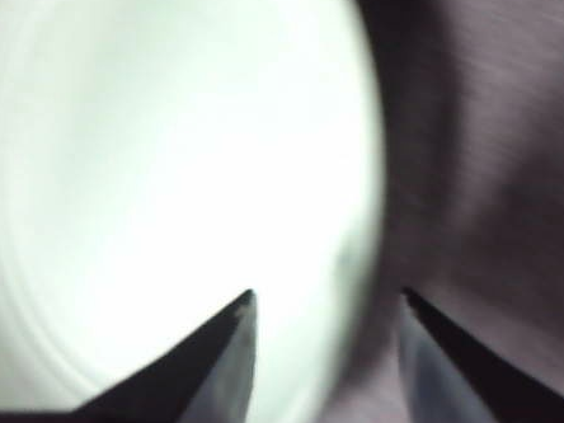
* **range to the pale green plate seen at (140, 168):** 20 centimeters
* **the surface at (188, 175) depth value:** 19 centimeters
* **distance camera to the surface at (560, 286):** 13 centimeters
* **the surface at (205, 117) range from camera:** 18 centimeters
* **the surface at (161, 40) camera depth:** 19 centimeters
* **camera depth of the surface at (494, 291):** 14 centimeters
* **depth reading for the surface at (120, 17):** 20 centimeters
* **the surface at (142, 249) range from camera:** 20 centimeters
